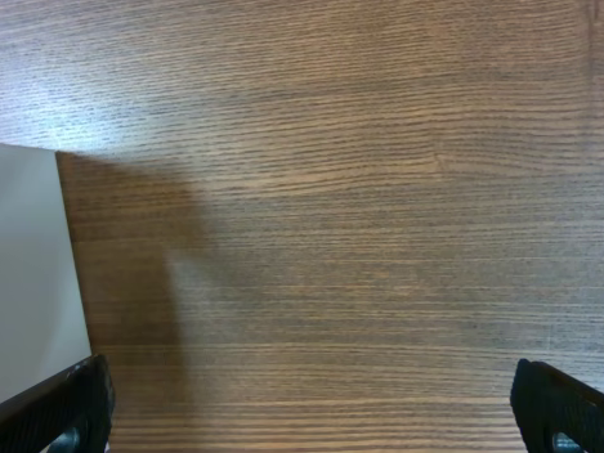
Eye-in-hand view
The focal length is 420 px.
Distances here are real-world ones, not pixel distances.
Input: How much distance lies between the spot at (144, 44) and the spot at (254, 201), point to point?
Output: 10.7 cm.
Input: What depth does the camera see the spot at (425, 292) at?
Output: 22.3 cm.
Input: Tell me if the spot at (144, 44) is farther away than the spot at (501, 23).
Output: Yes.
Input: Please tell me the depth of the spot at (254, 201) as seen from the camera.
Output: 23.4 cm.
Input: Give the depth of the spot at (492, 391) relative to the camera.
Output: 22.2 cm.
